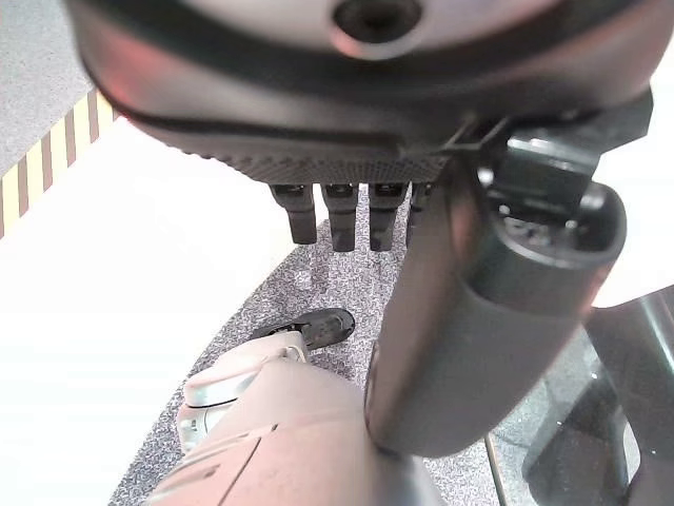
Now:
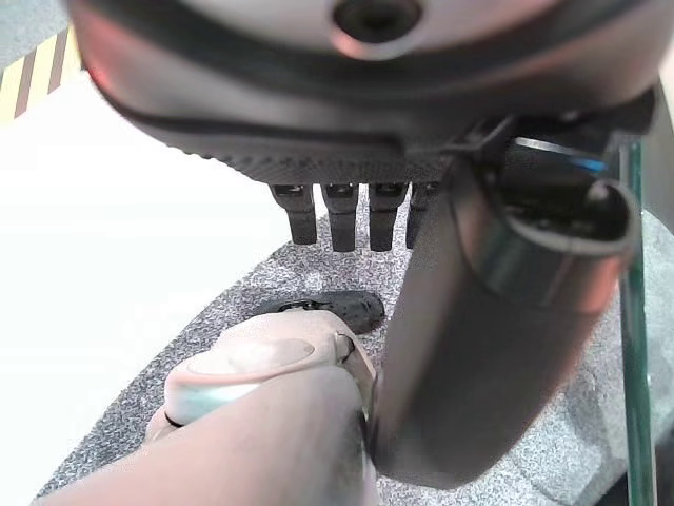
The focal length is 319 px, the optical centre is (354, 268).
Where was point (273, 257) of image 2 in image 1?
[255, 296]
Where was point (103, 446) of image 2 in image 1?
[147, 468]
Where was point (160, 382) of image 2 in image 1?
[183, 410]
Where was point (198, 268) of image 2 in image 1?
[197, 315]
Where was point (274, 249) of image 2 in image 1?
[254, 289]
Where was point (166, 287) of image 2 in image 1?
[174, 335]
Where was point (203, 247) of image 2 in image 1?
[198, 298]
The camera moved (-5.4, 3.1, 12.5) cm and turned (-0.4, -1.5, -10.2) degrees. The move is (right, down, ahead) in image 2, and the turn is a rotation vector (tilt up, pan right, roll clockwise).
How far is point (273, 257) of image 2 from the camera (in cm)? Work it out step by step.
Same point in image 1: (255, 296)
Lens distortion: small
With the camera's turn undone = (255, 296) rotated by (0.4, 1.5, 10.2) degrees = (261, 276)
Disparity in y = 276 - 257 = 19 px
Pixels from centre = 276 - 268 = 8 px
Depth = (focal length · move down - pixels from centre · move ahead) / disparity = (319 · 3.1 - 8 · 12.5) / 19 = (988.9 - 100) / 19 = 888.9 / 19 = 46.8 cm
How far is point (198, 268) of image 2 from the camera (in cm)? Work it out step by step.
Same point in image 1: (197, 315)
Lens distortion: small
With the camera's turn undone = (197, 315) rotated by (0.4, 1.5, 10.2) degrees = (202, 285)
Disparity in y = 285 - 268 = 17 px
Pixels from centre = 285 - 268 = 17 px
Depth = (focal length · move down - pixels from centre · move ahead) / disparity = (319 · 3.1 - 17 · 12.5) / 17 = (988.9 - 212.5) / 17 = 776.4 / 17 = 45.7 cm
